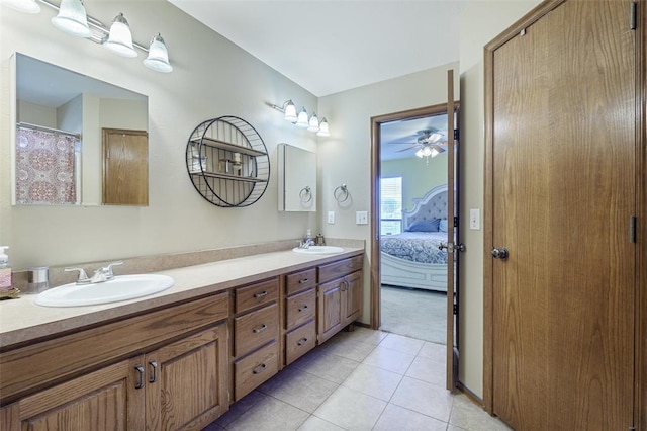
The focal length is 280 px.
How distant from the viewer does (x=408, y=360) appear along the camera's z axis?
2256 mm

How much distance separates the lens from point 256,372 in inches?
65.4

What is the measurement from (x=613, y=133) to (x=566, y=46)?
0.45 meters

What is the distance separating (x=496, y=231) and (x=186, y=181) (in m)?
1.95

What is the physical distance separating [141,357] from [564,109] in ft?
6.79

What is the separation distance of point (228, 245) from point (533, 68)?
7.05 feet

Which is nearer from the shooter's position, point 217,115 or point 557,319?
point 557,319

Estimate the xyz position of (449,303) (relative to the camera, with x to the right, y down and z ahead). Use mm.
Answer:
(814, 566, 1824)

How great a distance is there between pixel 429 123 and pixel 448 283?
3112 mm

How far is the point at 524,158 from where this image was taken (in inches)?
56.1

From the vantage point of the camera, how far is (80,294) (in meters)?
1.24

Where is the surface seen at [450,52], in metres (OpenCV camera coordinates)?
(1.07, -1.37, 2.37)

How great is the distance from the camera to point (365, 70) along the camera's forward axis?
2662 mm

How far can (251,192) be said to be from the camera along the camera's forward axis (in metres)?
2.38

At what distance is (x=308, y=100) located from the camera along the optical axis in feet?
10.1

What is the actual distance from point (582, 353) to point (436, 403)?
0.89m

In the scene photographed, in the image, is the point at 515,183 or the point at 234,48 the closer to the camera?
the point at 515,183

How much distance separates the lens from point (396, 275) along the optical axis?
14.3ft

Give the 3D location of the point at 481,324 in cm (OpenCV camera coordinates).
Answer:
(96, 66, 172)

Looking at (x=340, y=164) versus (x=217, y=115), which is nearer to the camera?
(x=217, y=115)

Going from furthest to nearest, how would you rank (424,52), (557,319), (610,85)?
1. (424,52)
2. (557,319)
3. (610,85)

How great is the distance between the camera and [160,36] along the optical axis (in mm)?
1629

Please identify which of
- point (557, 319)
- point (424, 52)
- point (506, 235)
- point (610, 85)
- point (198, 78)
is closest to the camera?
point (610, 85)
